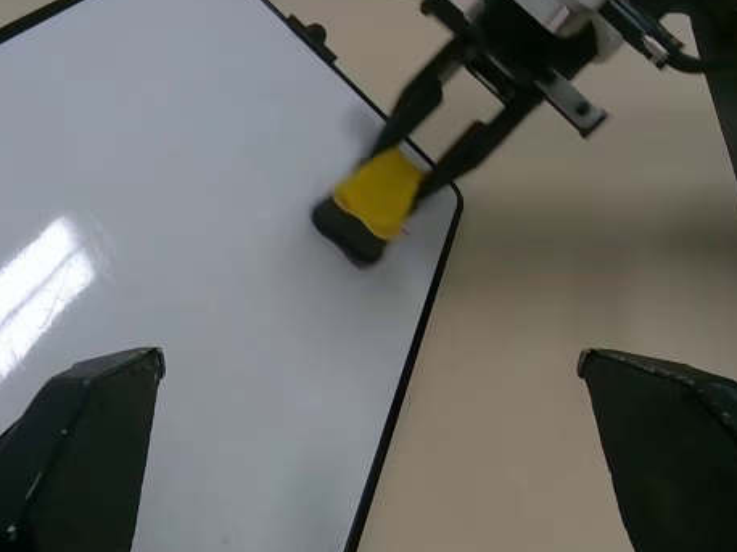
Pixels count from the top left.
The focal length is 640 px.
Of pixel <98, 15> and pixel <161, 271>, the one in front from the camera's view is pixel <161, 271>.
The depth of the board at pixel <131, 216> is 0.212 metres.
The camera sees pixel <277, 300> at a depth of 0.240 metres.
Relative to the camera, pixel <256, 253> sits at a depth of 0.244 metres.
